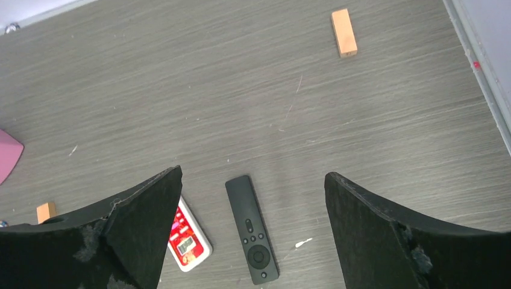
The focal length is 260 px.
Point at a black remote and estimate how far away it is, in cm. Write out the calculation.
Location: (261, 262)
Edges: (238, 233), (264, 226)
Apparent span = sqrt((264 - 238)^2 + (233 - 226)^2) = 27 px
Actual span: about 4.0 cm
Distance = focal length * actual span / apparent span = 260 * 4.0 / 27 = 38.5 cm
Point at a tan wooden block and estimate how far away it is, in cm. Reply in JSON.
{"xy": [346, 43], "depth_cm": 39.8}
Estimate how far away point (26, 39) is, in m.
0.583
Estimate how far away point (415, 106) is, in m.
0.370
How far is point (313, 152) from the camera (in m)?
0.388
